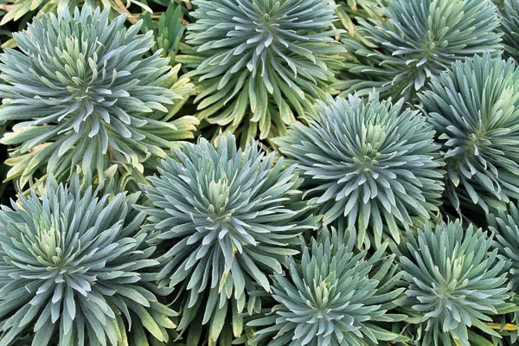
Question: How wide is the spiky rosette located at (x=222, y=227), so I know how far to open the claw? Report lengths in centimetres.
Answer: Roughly 14.2 centimetres.

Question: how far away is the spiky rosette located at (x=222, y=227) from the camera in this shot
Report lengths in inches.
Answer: Roughly 27.8 inches.

